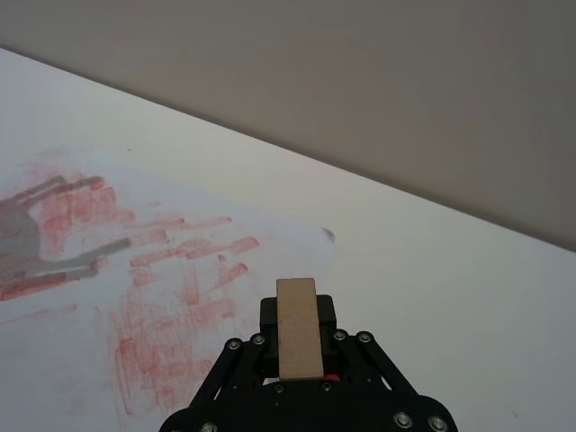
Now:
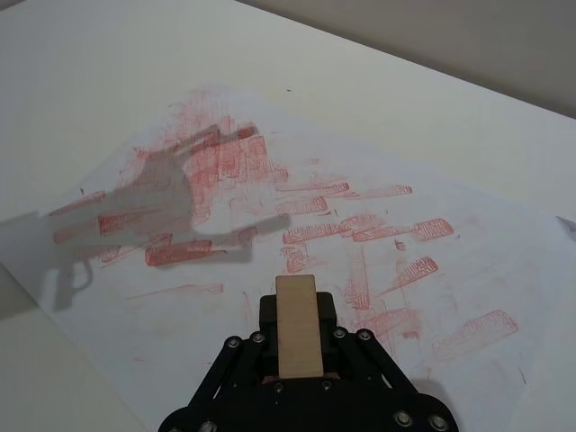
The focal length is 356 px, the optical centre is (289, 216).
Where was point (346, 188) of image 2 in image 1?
[181, 222]
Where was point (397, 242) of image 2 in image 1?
[219, 256]
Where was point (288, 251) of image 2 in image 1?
[134, 272]
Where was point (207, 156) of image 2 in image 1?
[60, 205]
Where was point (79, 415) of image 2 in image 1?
out of view
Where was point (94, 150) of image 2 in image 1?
out of view
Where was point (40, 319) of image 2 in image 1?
out of view
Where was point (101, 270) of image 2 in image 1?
out of view
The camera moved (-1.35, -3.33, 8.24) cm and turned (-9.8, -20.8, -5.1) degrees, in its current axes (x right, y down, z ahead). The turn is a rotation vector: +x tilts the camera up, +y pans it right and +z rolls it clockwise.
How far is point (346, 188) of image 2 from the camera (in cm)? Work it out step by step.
Same point in image 1: (181, 222)
Lens distortion: small
With the camera's turn undone = (181, 222) rotated by (9.8, 20.8, 5.1) degrees = (316, 157)
Shift in y = 157 − 188 = -31 px
Pixels from centre = 157 − 216 = -59 px
Depth = (focal length × move down − pixels from centre × move ahead) ÷ shift = (356 × (-3.33) − (-59) × 8.24) ÷ (-31) = (-1185.48 − (-486.16)) ÷ (-31) = -699.32 ÷ (-31) = 22.6 cm
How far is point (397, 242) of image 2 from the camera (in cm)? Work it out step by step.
Same point in image 1: (219, 256)
Lens distortion: small
With the camera's turn undone = (219, 256) rotated by (9.8, 20.8, 5.1) degrees = (349, 194)
Shift in x = 349 − 397 = -48 px
Pixels from centre = 349 − 289 = 60 px
Depth = (focal length × move right − pixels from centre × move ahead) ÷ shift = (356 × (-1.35) − 60 × 8.24) ÷ (-48) = (-480.6 − 494.4) ÷ (-48) = -975 ÷ (-48) = 20.3 cm
